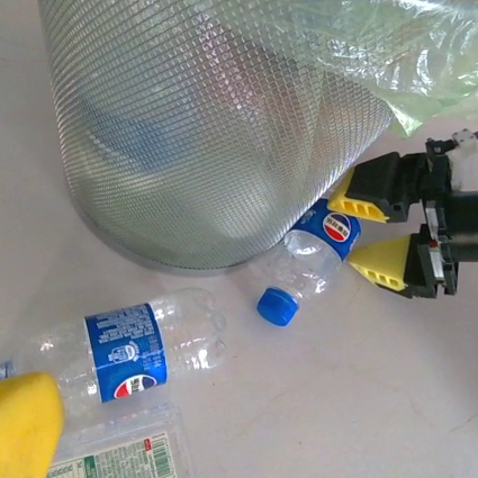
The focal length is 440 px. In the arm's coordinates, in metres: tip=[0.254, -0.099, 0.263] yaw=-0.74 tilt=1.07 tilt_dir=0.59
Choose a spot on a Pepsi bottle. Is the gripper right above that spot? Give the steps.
Pepsi bottle: at (128, 348)
Where the gripper would land: (149, 466)
Gap right in the picture ~ -0.021 m
Gap up in the picture ~ 0.063 m
Picture right, in the arm's axes = (cos(yaw), sin(yaw)) = (cos(-0.74), sin(-0.74)) = (0.738, -0.674)
Picture up, in the arm's axes = (-sin(yaw), cos(yaw)) = (0.674, 0.738)
Move = gap right * picture right + gap up * picture up = -0.021 * (0.738, -0.674) + 0.063 * (0.674, 0.738) = (0.027, 0.061) m
Goal = tip + move = (0.254, -0.099) + (0.027, 0.061) = (0.281, -0.038) m
Distance to move = sqrt(0.027**2 + 0.061**2) = 0.067 m
Lined up (within 0.02 m)? 0.067 >= 0.02, so no
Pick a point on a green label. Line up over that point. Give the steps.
Green label: at (116, 468)
Where the gripper would land: (149, 466)
Gap right in the picture ~ -0.017 m
Gap up in the picture ~ -0.002 m
Picture right, in the arm's axes = (cos(yaw), sin(yaw)) = (cos(-0.74), sin(-0.74)) = (0.738, -0.674)
Picture up, in the arm's axes = (-sin(yaw), cos(yaw)) = (0.674, 0.738)
Move = gap right * picture right + gap up * picture up = -0.017 * (0.738, -0.674) + (-0.002) * (0.674, 0.738) = (-0.014, 0.010) m
Goal = tip + move = (0.254, -0.099) + (-0.014, 0.010) = (0.240, -0.089) m
Distance to move = sqrt((-0.014)**2 + 0.010**2) = 0.017 m
Lined up before the move (within 0.02 m)? 0.017 < 0.02, so yes
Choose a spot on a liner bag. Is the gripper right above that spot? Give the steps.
Liner bag: at (452, 41)
Where the gripper would land: (149, 466)
Gap right in the picture ~ 0.063 m
Gap up in the picture ~ 0.127 m
Picture right, in the arm's axes = (cos(yaw), sin(yaw)) = (cos(-0.74), sin(-0.74)) = (0.738, -0.674)
Picture up, in the arm's axes = (-sin(yaw), cos(yaw)) = (0.674, 0.738)
Move = gap right * picture right + gap up * picture up = 0.063 * (0.738, -0.674) + 0.127 * (0.674, 0.738) = (0.132, 0.051) m
Goal = tip + move = (0.254, -0.099) + (0.132, 0.051) = (0.386, -0.048) m
Distance to move = sqrt(0.132**2 + 0.051**2) = 0.142 m
Lined up (within 0.02 m)? 0.142 >= 0.02, so no
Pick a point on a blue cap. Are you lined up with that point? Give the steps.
Blue cap: at (278, 306)
Where the gripper would land: (149, 466)
Gap right in the picture ~ 0.090 m
Gap up in the picture ~ 0.118 m
Picture right, in the arm's axes = (cos(yaw), sin(yaw)) = (cos(-0.74), sin(-0.74)) = (0.738, -0.674)
Picture up, in the arm's axes = (-sin(yaw), cos(yaw)) = (0.674, 0.738)
Move = gap right * picture right + gap up * picture up = 0.090 * (0.738, -0.674) + 0.118 * (0.674, 0.738) = (0.146, 0.026) m
Goal = tip + move = (0.254, -0.099) + (0.146, 0.026) = (0.400, -0.073) m
Distance to move = sqrt(0.146**2 + 0.026**2) = 0.148 m
Lined up (within 0.02 m)? 0.148 >= 0.02, so no
